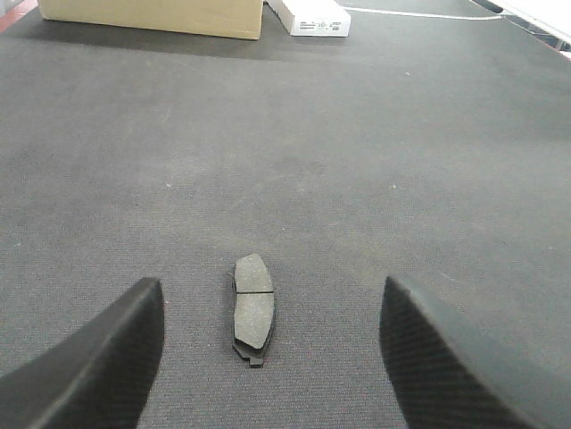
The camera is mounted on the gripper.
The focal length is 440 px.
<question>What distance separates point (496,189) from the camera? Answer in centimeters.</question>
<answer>It's 57.0 cm away.</answer>
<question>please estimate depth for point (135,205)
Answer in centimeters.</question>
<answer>The camera is 47.5 cm from point (135,205).</answer>
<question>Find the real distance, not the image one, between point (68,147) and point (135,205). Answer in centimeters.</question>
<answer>About 14.7 cm, straight-line.</answer>
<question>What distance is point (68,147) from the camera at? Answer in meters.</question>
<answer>I'd say 0.550 m.</answer>
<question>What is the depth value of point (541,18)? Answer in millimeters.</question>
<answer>About 1222 mm.</answer>
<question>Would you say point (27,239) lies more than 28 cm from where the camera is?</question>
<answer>Yes</answer>
